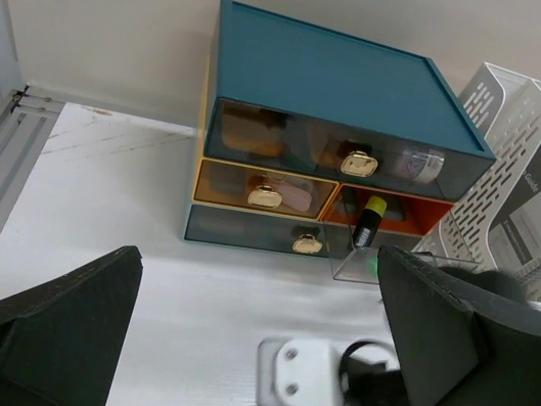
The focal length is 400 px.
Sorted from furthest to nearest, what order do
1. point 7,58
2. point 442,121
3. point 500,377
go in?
point 7,58
point 442,121
point 500,377

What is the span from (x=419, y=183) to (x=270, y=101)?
0.697 ft

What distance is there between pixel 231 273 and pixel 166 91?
35.1cm

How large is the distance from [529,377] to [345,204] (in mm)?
491

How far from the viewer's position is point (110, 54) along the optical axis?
0.635 m

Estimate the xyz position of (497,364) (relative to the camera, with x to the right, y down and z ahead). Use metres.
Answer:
(0.041, 0.029, 0.071)

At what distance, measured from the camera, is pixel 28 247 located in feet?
1.511

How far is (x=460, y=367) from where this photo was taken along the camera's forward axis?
0.279 ft

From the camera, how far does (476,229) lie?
23.95 inches

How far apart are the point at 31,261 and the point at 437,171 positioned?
478 millimetres

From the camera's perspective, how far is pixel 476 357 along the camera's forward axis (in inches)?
3.07

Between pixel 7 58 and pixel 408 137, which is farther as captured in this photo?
pixel 7 58

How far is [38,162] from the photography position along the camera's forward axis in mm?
548

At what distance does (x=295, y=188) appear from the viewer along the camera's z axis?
46.9 centimetres

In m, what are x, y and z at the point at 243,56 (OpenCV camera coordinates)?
(-0.029, -0.159, 0.438)

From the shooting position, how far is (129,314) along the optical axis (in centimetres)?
14.0

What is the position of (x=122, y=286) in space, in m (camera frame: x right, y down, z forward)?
(-0.050, 0.028, 0.133)

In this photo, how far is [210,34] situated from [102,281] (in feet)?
1.880

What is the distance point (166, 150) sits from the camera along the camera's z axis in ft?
2.096

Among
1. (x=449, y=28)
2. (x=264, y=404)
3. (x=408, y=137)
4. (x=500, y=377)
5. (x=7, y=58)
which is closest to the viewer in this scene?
(x=500, y=377)

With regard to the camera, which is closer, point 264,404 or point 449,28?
point 264,404

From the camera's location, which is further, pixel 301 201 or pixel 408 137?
pixel 301 201

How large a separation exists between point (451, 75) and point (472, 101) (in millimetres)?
155
